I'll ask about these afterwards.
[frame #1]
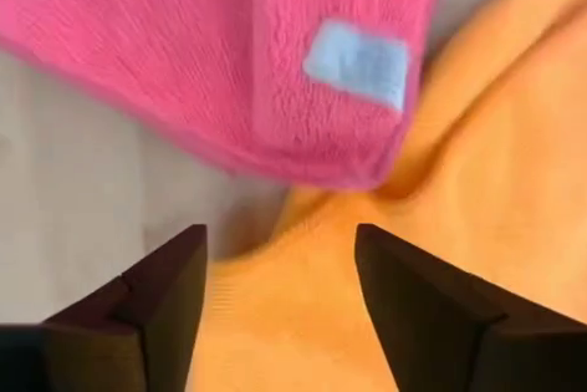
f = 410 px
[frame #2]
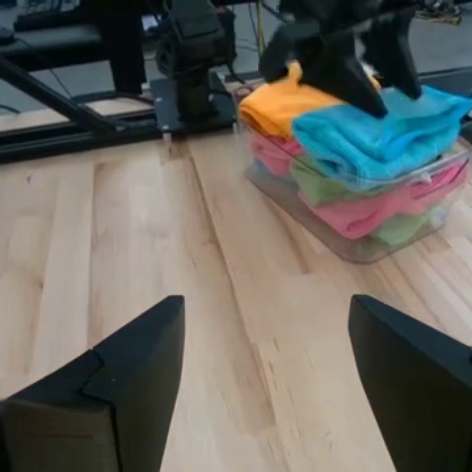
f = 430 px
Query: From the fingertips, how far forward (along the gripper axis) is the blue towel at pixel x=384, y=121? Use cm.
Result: ~32.9 centimetres
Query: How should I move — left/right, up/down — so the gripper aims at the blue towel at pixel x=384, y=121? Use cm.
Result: Right: 13.3 centimetres, up: 1.9 centimetres
